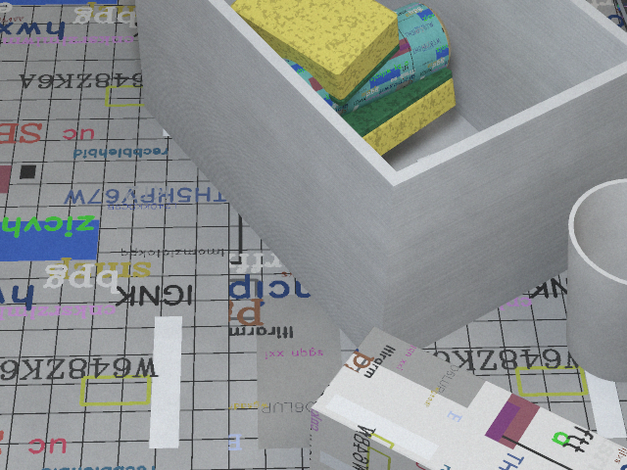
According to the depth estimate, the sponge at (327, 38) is 0.966 meters from the camera.
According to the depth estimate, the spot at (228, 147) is 1.013 meters from the camera.
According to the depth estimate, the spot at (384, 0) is 1.142 meters from the camera.
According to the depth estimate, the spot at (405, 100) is 1.013 meters from the camera.
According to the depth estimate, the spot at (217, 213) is 1.048 meters from the camera.
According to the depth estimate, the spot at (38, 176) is 1.070 meters from the camera.
